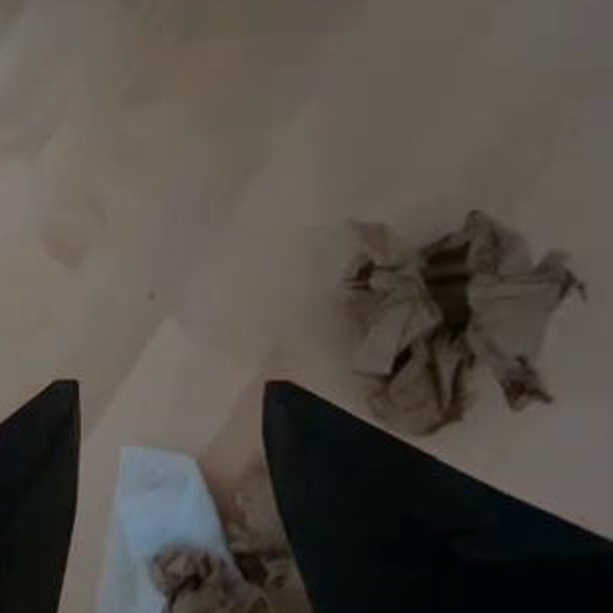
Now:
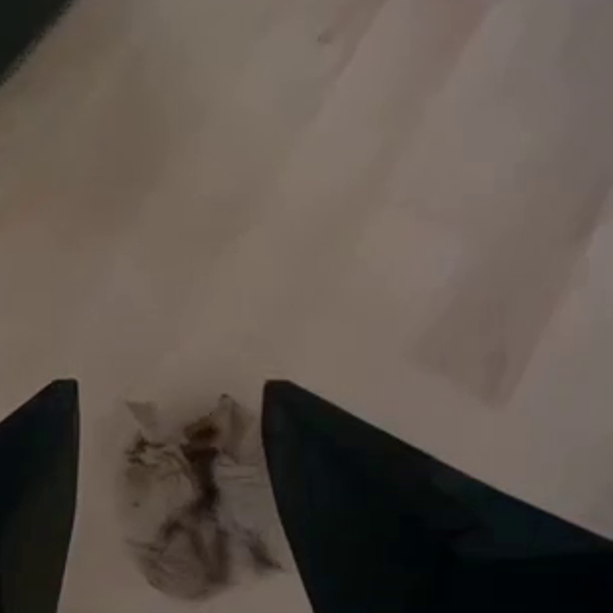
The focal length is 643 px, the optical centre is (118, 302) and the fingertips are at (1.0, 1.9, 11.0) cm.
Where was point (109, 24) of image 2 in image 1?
out of view
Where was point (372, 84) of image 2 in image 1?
out of view
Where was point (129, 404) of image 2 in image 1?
[355, 225]
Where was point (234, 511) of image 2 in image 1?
[495, 335]
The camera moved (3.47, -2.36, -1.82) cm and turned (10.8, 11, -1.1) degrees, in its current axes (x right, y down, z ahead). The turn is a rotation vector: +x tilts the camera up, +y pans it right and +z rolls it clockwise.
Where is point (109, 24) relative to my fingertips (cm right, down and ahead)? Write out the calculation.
Same point in image 1: out of view, so can't triangulate
Depth ≈ 31.4 cm
Right of the camera = (x - centre x) · depth / focal length = (109 - 118) · 31.4 / 643 = -0.4 cm
Down from the camera = (y - centre y) · depth / focal length = (24 - 302) · 31.4 / 643 = -13.6 cm
From the fingertips = (right, down, depth) - fingertips = (-0.4, -13.6, 31.4) - (1.0, 1.9, 11.0) = (-1.4, -15.5, 20.4) cm
Between the fingers? no
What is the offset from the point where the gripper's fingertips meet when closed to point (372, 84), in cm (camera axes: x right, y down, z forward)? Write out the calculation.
Same point in image 1: out of view, so can't triangulate
Depth ≈ 29.5 cm
Right of the camera ≈ 11.8 cm
Down from the camera ≈ -10.1 cm
From the fingertips = (right, down, depth) - fingertips = (11.8, -10.1, 29.5) - (1.0, 1.9, 11.0) = (10.8, -12.0, 18.5) cm
Between the fingers? no
